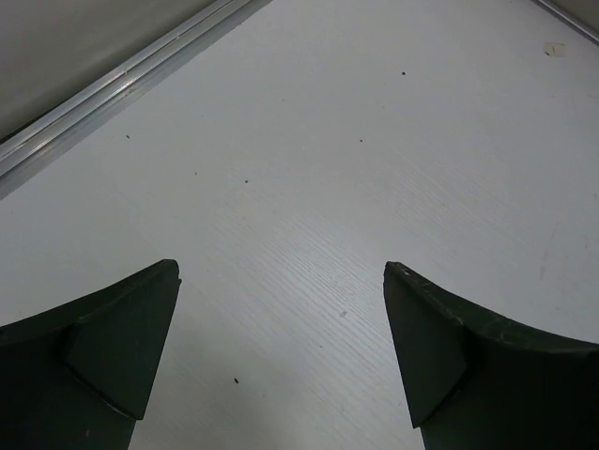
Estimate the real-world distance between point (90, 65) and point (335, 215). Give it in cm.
That's roughly 28.4 centimetres.
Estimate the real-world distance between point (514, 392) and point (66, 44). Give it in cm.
That's roughly 40.9 centimetres.
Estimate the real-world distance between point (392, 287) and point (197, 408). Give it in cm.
That's roughly 18.2 centimetres.
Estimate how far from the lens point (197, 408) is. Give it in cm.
It's 24.7 centimetres away.
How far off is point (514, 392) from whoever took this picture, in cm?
Close to 6.2 centimetres.
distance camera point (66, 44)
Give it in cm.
The camera is 32.6 centimetres from point (66, 44).
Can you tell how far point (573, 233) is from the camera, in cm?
It's roughly 34.7 centimetres from the lens.
